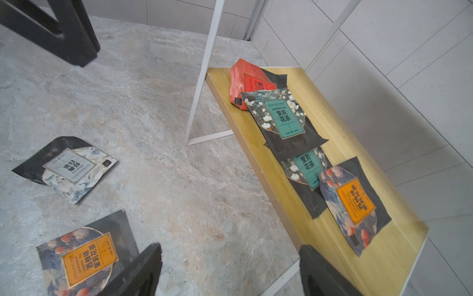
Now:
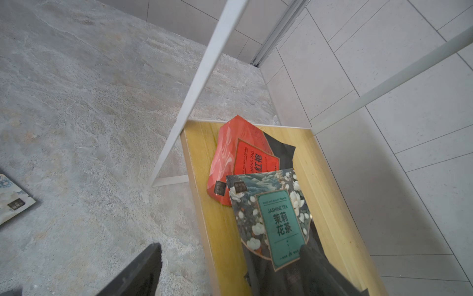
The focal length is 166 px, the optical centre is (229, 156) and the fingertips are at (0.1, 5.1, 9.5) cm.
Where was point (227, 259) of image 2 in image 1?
[252, 136]
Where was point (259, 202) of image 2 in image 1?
[265, 105]
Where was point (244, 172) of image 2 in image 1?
[252, 90]
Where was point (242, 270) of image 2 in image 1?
[262, 141]
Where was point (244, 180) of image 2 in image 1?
[253, 95]
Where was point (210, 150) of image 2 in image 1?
[226, 83]
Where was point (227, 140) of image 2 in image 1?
[236, 74]
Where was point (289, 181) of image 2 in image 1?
[285, 95]
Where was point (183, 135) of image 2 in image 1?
[207, 77]
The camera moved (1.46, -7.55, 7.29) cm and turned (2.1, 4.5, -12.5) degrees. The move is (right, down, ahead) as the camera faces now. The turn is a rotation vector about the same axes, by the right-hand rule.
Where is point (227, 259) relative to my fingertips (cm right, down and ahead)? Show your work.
Same point in image 1: (252, 136)
Lens distortion: small, but non-square pixels can throw off triangulation
Depth by eye ~ 11.6 cm
Right of the camera ~ -0.1 cm
Down from the camera ~ 6.7 cm
From the fingertips = (right, down, depth) - fingertips = (-0.1, 6.7, 11.6) - (0.1, 5.1, 9.5) = (-0.2, 1.6, 2.1) cm
Between the fingers? no
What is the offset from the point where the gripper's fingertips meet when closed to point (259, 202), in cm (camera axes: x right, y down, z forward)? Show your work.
Same point in image 1: (265, 105)
Lens distortion: small, but non-square pixels can throw off triangulation
Depth by eye ~ 13.3 cm
Right of the camera ~ 2.4 cm
Down from the camera ~ 3.4 cm
From the fingertips = (right, down, depth) - fingertips = (2.4, 3.4, 13.3) - (0.1, 5.1, 9.5) = (2.3, -1.7, 3.8) cm
Between the fingers? no
